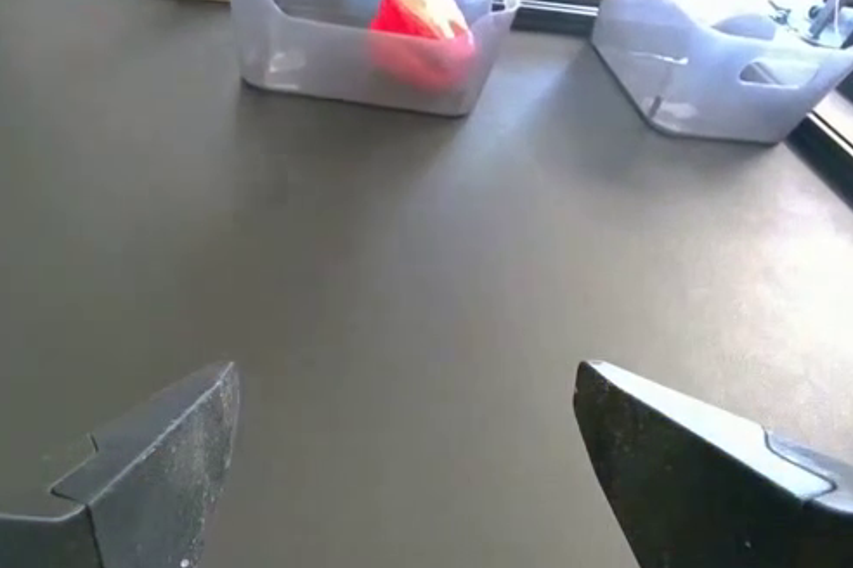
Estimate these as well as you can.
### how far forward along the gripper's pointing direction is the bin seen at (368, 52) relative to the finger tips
The bin seen at (368, 52): 296 mm.

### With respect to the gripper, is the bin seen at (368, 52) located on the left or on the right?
From what I can see, left.

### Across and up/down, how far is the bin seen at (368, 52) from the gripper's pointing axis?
Move 13 mm left and 78 mm up.

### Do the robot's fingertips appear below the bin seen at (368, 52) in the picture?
Yes.

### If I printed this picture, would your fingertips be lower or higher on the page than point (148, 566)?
The fingertips are higher in the picture.

